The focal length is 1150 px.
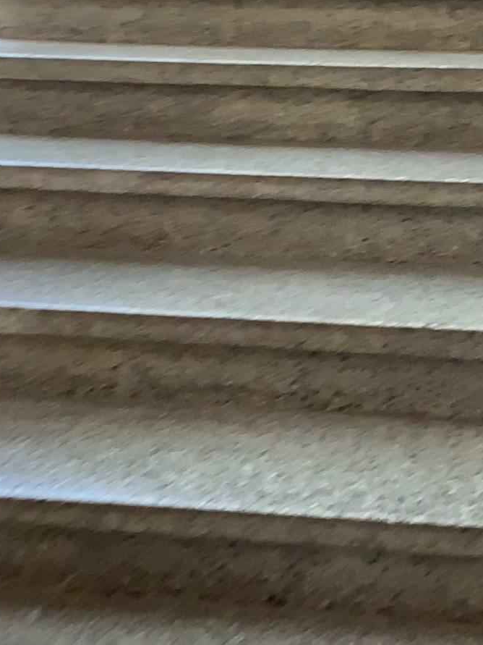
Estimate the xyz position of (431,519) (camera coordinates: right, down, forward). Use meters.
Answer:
(0.24, 0.25, 1.44)

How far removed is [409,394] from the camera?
5.60 ft

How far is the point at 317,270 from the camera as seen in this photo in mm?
1971

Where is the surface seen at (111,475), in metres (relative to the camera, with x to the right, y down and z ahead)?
(-0.18, 0.21, 1.57)

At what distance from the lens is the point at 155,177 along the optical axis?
78.1 inches

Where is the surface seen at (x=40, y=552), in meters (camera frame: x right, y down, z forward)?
(-0.26, 0.30, 1.54)

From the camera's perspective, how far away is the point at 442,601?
4.89 ft

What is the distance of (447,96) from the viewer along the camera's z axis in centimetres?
215

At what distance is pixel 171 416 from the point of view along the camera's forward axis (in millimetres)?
1738

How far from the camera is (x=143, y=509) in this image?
1.49 meters

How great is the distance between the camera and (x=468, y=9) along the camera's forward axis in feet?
8.00

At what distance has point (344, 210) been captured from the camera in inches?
77.3
